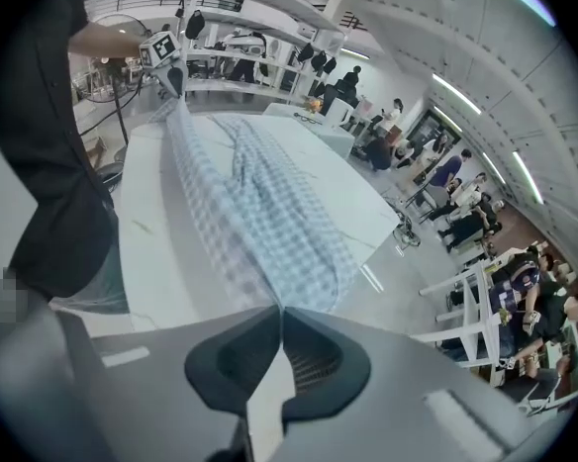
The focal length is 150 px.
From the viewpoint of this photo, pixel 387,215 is 0.438 meters away.
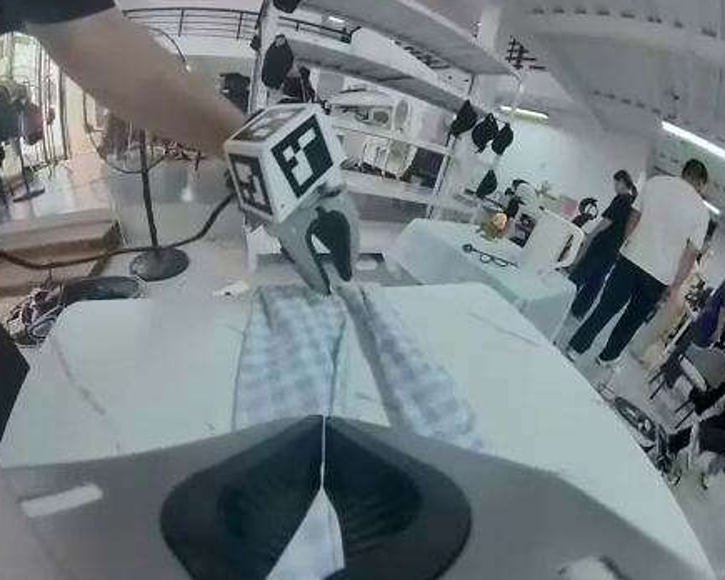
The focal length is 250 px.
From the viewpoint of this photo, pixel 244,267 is 1.638 meters away.
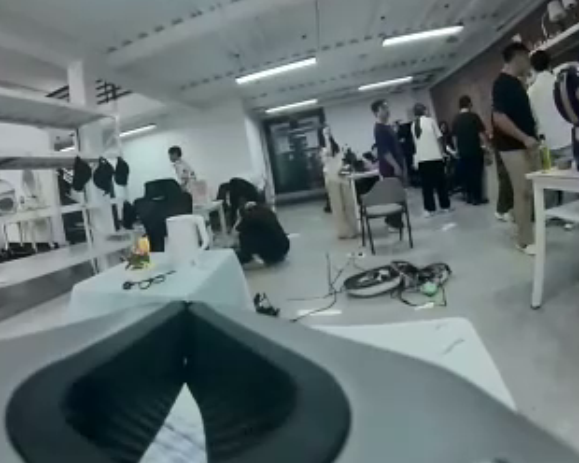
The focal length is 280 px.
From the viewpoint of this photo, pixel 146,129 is 4.379 meters away.
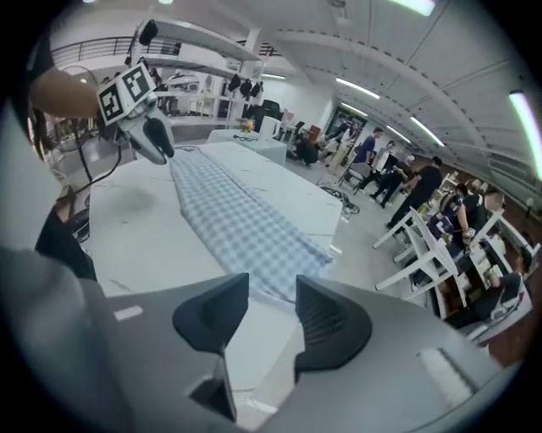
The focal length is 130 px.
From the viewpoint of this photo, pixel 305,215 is 0.368 meters away.
